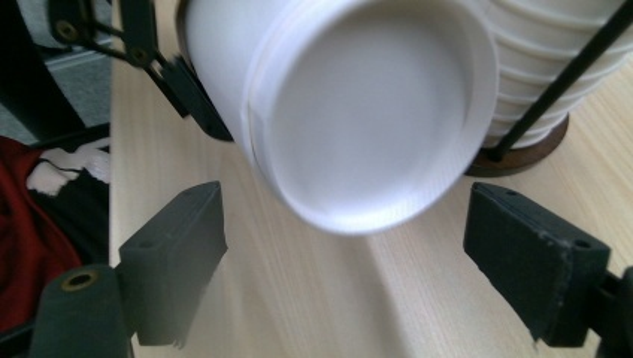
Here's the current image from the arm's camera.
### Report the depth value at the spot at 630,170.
Approx. 18.9 cm

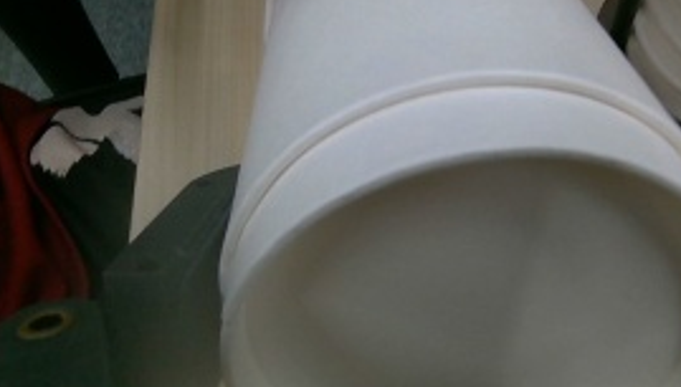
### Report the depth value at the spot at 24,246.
Approx. 28.8 cm

